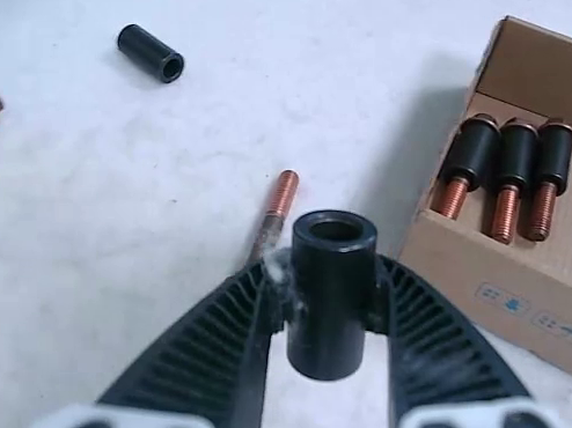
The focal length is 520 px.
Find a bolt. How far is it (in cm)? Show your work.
Pixel: (557, 135)
Edges: (535, 178), (566, 182)
Apparent span = √((566 − 535)² + (182 − 178)²) = 31 px
Actual span ≈ 1.4 cm
Depth = focal length × actual span / apparent span = 520 × 1.4 / 31 = 23.5 cm
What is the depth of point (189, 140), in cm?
24.8
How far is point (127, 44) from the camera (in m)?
0.263
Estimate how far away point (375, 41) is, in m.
0.306
